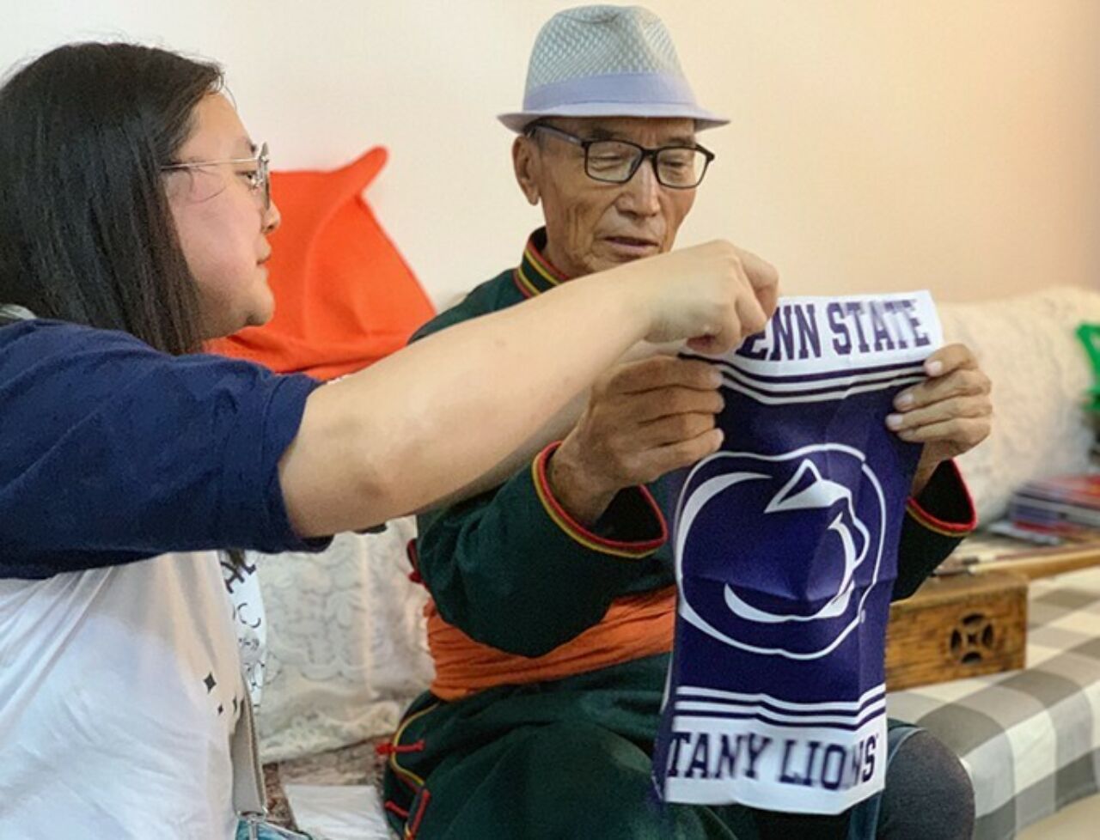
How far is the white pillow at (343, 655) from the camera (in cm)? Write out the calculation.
Edge pixels: (343, 536), (343, 747)
Actual span ≈ 28.8 cm
Span in pixels = 747 − 536 = 211 px
Focal length ≈ 1240 px
Depth = focal length × actual span / span in pixels = 1240 × 28.8 / 211 = 169.3 cm
